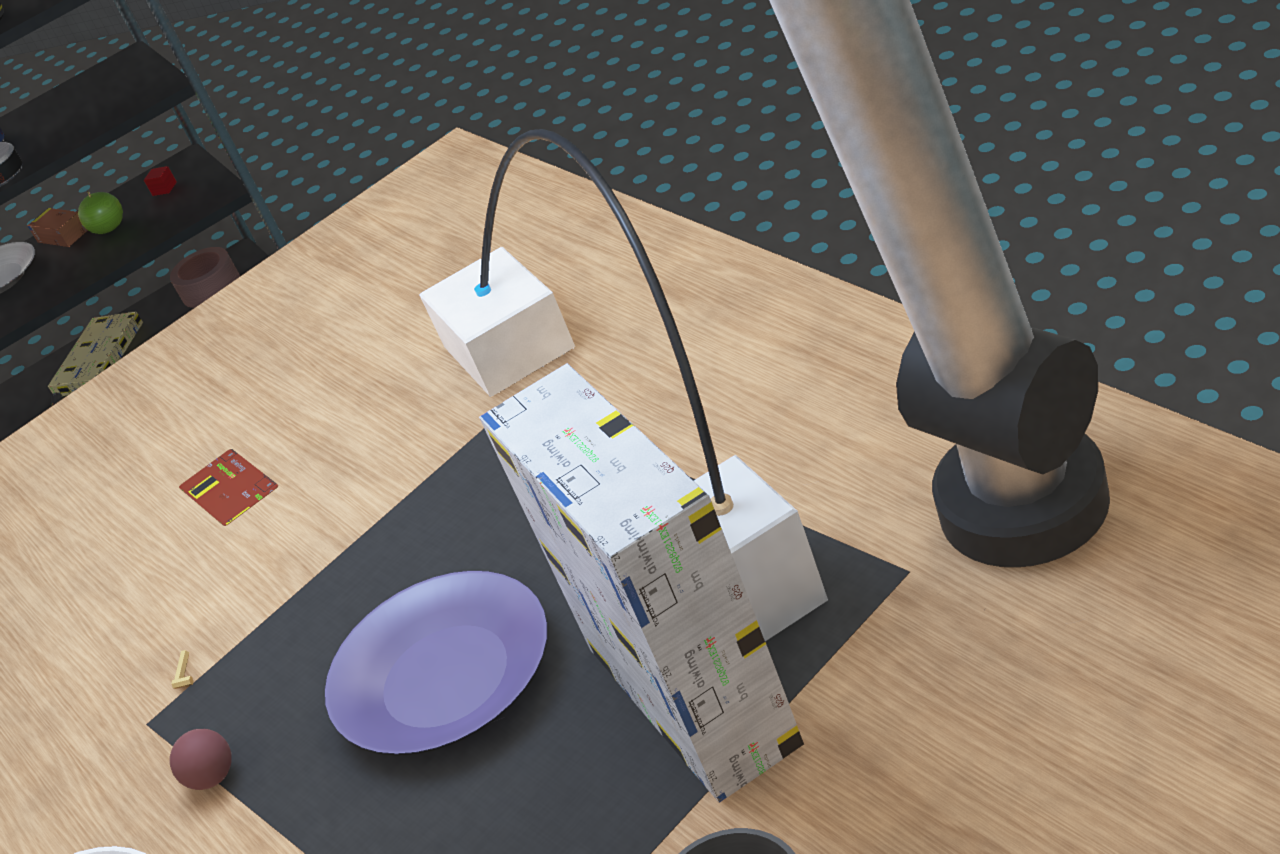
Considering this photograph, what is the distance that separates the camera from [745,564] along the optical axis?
1.05 meters

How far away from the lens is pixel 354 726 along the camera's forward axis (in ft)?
3.69

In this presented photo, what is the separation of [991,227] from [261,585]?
2.070 ft

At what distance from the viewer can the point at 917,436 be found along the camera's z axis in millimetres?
1197

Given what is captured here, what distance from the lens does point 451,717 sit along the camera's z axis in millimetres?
1122

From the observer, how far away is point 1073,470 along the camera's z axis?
3.534ft

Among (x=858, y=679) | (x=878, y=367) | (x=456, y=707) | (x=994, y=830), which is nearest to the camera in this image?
(x=994, y=830)

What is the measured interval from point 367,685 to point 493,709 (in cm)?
11.1

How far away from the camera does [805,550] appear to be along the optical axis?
1072mm

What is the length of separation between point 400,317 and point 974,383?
25.85 inches

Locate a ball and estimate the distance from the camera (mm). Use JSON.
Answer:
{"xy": [200, 759], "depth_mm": 1122}

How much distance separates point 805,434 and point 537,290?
0.27m

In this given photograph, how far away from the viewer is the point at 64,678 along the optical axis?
128.0cm

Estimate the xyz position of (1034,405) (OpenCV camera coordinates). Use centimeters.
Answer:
(22.8, -1.2, 99.9)

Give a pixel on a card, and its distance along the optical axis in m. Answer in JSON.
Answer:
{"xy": [228, 487], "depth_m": 1.399}

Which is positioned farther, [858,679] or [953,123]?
[858,679]

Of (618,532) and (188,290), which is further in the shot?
(188,290)

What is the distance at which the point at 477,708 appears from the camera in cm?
112.1

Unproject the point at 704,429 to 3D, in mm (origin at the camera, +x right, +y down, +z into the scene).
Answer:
(39, 2, 1048)
